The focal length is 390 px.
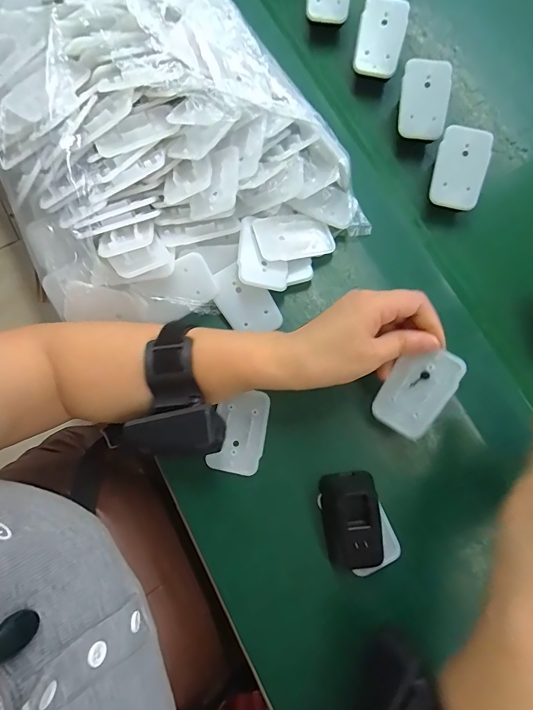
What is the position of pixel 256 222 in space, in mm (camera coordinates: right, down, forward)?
(-9, -115, 343)

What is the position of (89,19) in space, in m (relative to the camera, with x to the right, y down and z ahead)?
(-0.141, -0.266, 0.313)

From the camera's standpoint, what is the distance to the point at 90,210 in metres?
0.31

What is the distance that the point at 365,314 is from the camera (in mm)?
270

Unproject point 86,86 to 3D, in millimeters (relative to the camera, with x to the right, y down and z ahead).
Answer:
(-146, -218, 319)

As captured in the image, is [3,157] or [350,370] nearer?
[350,370]

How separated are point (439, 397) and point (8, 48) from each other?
1.450 ft

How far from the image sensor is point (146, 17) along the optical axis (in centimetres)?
31.0

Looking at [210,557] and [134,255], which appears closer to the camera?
[134,255]

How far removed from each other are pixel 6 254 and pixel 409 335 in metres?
1.21

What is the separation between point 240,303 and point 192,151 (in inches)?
5.08

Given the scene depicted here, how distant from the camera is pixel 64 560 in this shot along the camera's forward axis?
0.728 ft

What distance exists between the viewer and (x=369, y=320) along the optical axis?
0.27 meters

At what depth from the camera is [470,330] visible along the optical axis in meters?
0.36

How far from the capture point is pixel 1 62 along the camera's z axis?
1.053 ft

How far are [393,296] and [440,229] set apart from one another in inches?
6.22

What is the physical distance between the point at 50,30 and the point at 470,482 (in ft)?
1.77

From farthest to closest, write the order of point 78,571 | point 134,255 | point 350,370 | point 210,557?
1. point 210,557
2. point 134,255
3. point 350,370
4. point 78,571

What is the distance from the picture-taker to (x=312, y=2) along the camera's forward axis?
383mm

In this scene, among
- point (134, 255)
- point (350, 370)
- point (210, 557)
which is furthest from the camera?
point (210, 557)

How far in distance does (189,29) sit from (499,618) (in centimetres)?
46.2

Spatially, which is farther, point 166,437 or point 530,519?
point 166,437

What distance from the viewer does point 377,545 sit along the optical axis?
29.2 centimetres
